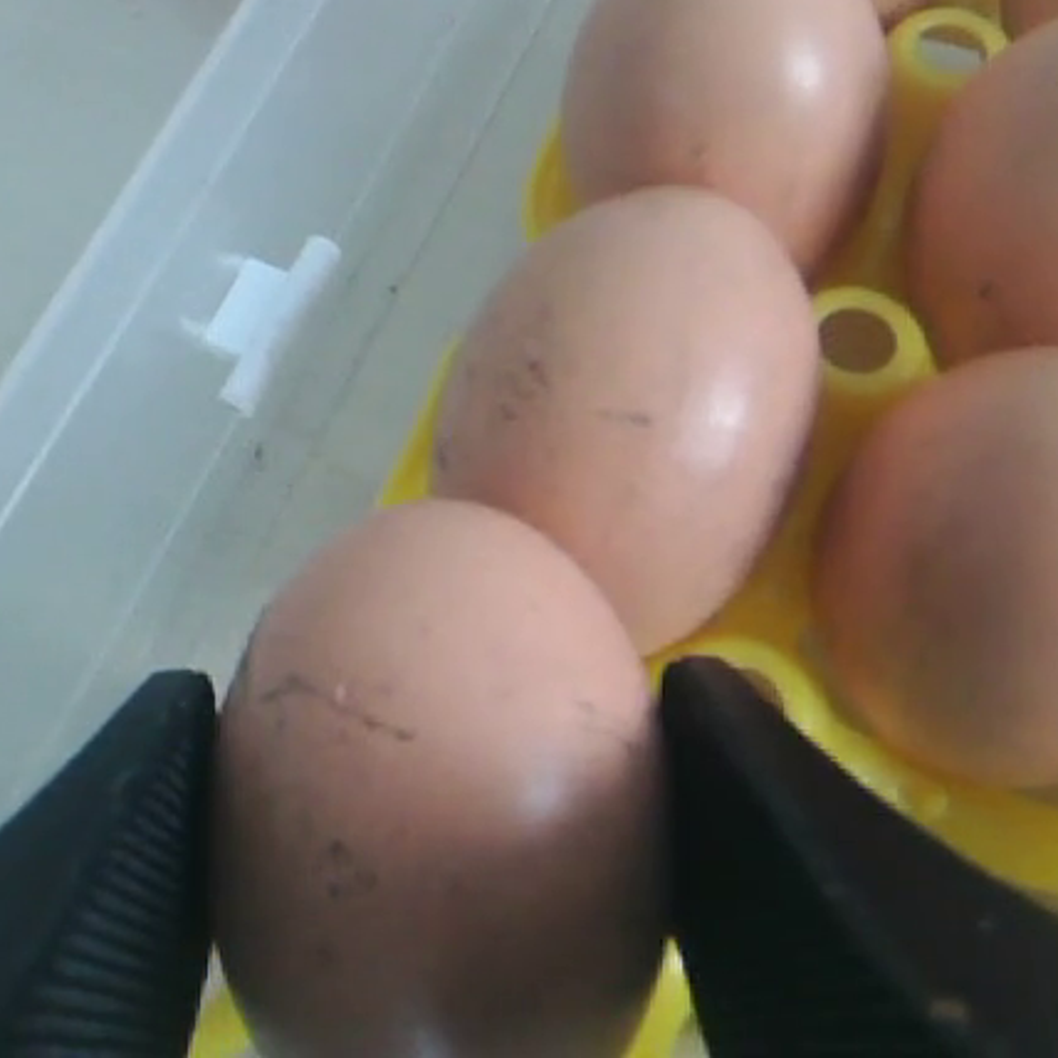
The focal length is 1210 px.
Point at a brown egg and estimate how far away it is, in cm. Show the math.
Location: (441, 772)
Opposite edges: (216, 778), (661, 778)
Span in pixels = 661 − 216 = 445 px
Physical span ≈ 3.7 cm
Depth = focal length × physical span / span in pixels = 1210 × 3.7 / 445 = 10.1 cm
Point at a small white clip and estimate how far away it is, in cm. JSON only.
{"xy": [260, 315], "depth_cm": 21.9}
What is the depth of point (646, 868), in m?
0.10
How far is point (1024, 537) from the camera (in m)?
0.12
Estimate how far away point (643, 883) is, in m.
0.10
